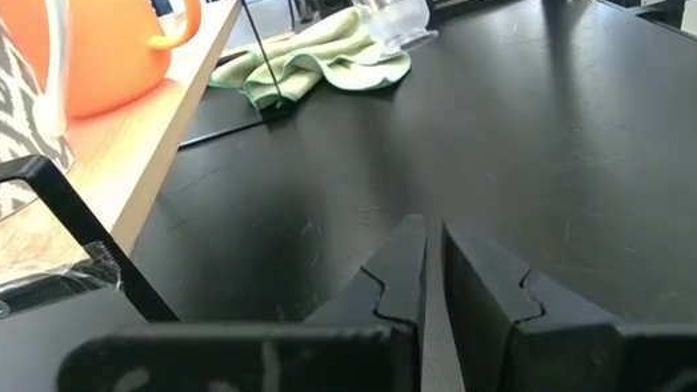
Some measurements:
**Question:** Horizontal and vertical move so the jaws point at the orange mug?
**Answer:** left 154 mm; up 27 mm

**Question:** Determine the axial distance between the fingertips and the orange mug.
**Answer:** 130 mm

